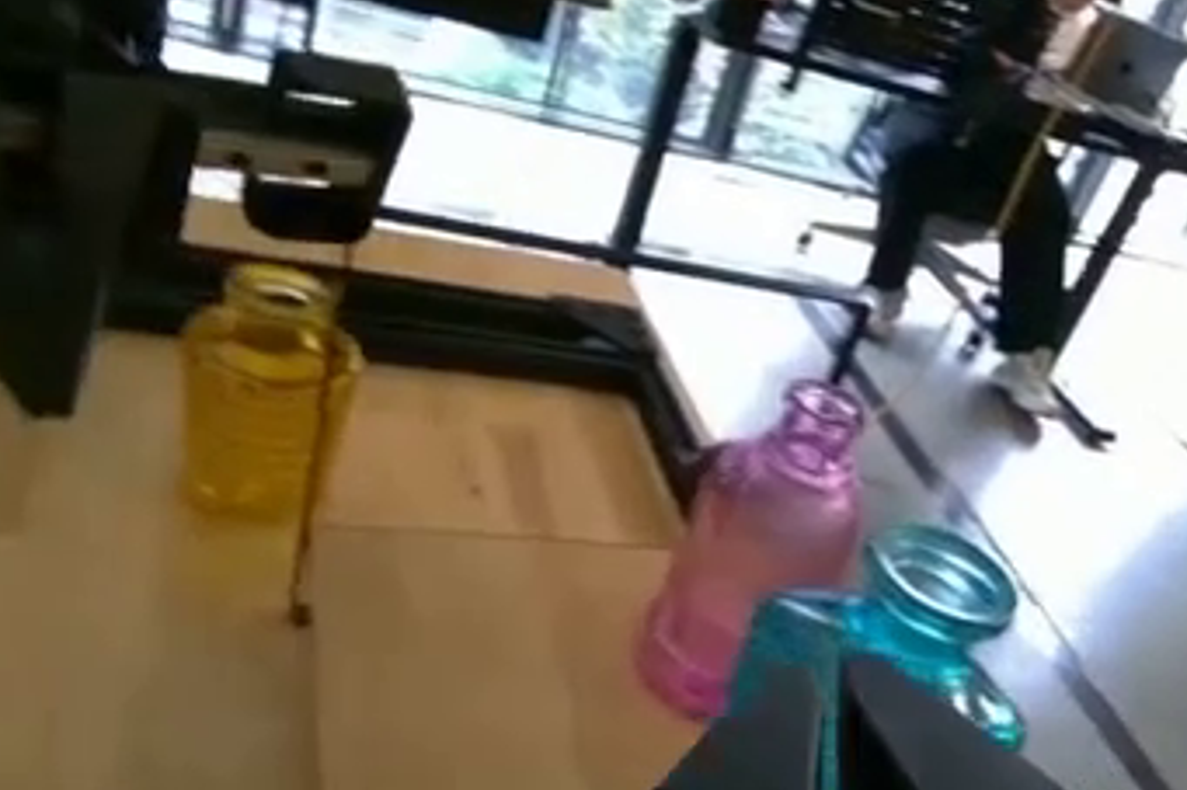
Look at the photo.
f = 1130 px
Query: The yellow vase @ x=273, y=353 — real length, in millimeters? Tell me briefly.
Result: At its longest, the yellow vase @ x=273, y=353 measures roughly 112 millimeters.
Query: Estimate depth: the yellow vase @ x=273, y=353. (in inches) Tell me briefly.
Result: The range from the camera to the yellow vase @ x=273, y=353 is 18.8 inches.
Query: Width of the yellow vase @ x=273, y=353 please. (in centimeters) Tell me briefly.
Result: To grasp the yellow vase @ x=273, y=353, the gripper must open about 6.9 centimeters.
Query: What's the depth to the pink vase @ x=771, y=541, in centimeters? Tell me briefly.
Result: Seen from the camera, the pink vase @ x=771, y=541 lies at a depth of 39.0 centimeters.
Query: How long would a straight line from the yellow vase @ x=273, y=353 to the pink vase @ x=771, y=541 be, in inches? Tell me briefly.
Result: The Euclidean distance from the yellow vase @ x=273, y=353 to the pink vase @ x=771, y=541 measures 9.3 inches.
